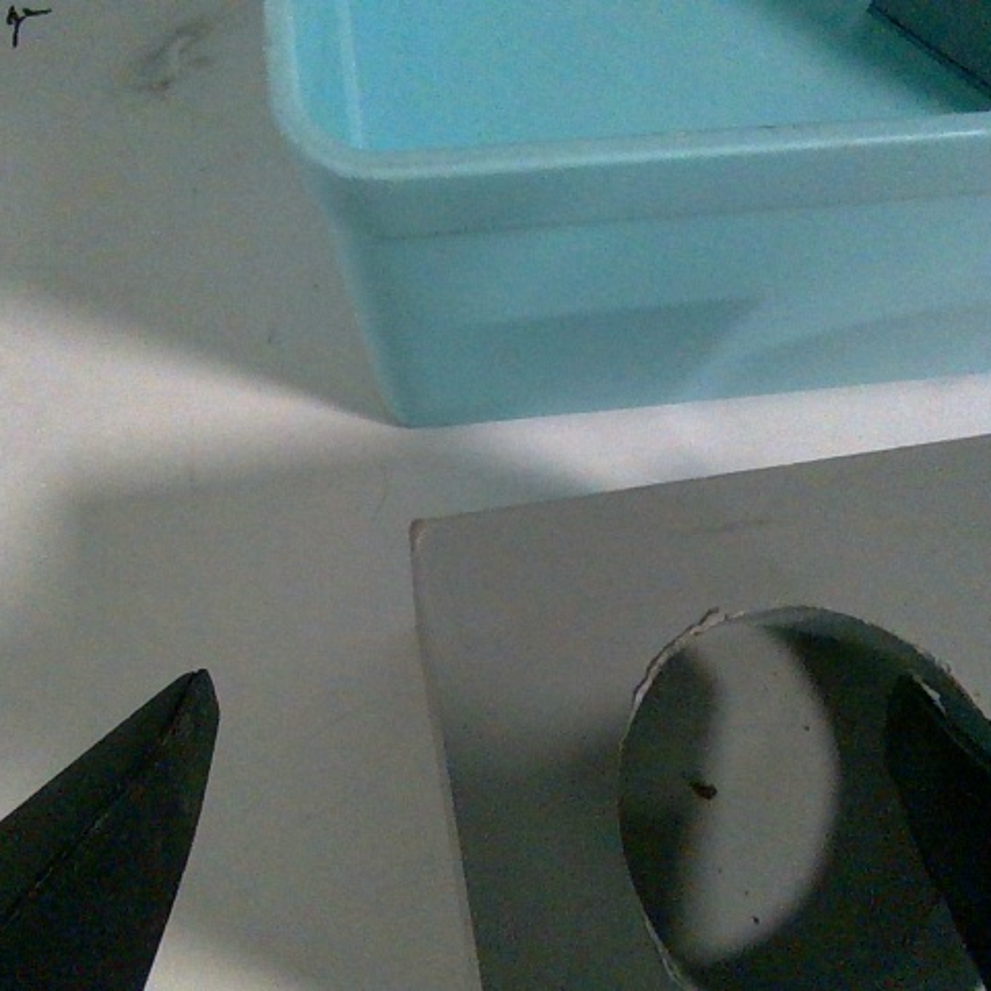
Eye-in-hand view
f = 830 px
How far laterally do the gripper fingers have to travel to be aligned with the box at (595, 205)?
0.4 in to the right

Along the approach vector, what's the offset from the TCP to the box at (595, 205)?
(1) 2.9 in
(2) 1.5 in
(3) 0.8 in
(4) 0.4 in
2

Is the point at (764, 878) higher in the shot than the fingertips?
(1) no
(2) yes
1

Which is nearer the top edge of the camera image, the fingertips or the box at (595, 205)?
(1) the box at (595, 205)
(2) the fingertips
1

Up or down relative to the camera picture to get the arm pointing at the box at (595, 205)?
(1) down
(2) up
2

